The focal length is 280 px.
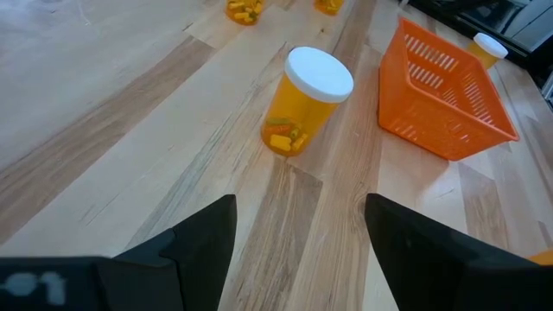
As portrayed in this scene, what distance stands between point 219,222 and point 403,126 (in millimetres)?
230

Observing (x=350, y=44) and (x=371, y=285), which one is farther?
(x=350, y=44)

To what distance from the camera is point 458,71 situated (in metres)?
0.341

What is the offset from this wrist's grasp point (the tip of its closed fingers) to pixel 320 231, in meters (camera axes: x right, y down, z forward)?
(0.017, 0.029, 0.074)

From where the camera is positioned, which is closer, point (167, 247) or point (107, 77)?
point (167, 247)

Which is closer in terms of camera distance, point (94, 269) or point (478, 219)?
point (94, 269)

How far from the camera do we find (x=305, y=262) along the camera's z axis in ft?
0.550

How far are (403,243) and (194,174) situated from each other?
5.21 inches

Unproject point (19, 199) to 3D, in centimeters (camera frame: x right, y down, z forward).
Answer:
(-12.6, 2.0, 13.5)

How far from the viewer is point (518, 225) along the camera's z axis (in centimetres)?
26.2

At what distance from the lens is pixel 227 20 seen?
29.8cm

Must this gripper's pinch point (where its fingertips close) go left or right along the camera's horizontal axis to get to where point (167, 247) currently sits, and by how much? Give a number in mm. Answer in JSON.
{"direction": "left", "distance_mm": 36}

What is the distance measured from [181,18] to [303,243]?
240mm

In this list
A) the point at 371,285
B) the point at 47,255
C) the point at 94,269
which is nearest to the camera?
the point at 94,269

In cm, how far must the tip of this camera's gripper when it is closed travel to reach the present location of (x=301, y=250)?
7.2

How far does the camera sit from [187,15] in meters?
0.277

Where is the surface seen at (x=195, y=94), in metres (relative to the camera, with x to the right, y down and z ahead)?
(-0.065, -0.050, 0.217)

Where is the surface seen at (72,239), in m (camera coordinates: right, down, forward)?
(-0.099, 0.039, 0.132)

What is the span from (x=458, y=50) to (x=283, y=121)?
27.0cm

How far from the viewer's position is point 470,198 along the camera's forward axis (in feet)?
0.859

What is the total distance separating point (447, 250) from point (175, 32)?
270 millimetres

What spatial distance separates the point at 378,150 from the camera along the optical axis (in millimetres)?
256

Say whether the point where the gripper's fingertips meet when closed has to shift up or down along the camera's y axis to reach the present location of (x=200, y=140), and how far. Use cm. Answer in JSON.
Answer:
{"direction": "up", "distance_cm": 3.2}

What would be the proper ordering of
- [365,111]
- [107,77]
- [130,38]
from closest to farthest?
[107,77] → [130,38] → [365,111]

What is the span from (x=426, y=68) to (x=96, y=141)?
0.361 m

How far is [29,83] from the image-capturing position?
0.566 feet

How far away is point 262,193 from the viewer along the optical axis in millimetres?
185
